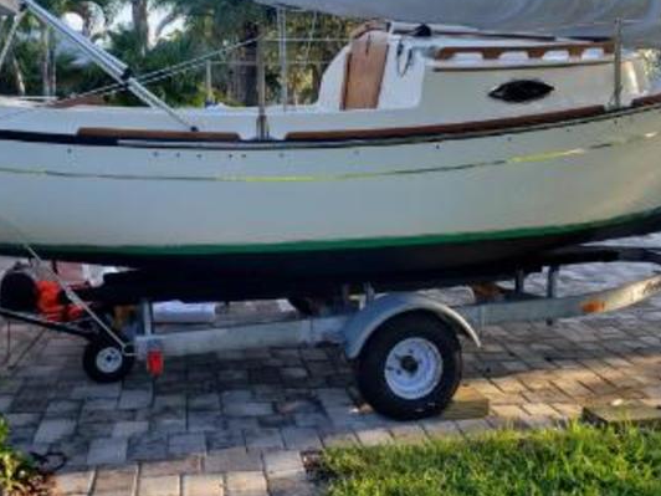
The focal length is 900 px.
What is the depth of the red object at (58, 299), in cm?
548.4
